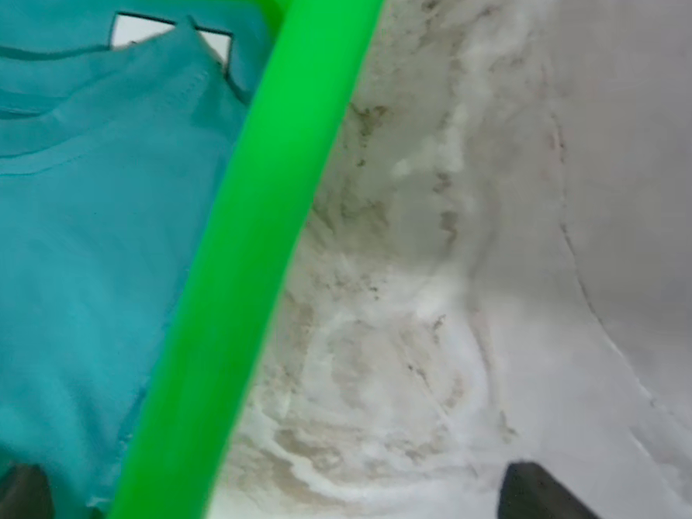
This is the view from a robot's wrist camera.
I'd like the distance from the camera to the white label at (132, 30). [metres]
0.175 m.

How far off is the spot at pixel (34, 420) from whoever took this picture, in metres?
0.171 m.

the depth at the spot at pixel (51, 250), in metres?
0.173 m.

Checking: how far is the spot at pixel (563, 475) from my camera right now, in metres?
0.179 m.

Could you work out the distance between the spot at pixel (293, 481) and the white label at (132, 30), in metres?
0.158 m.

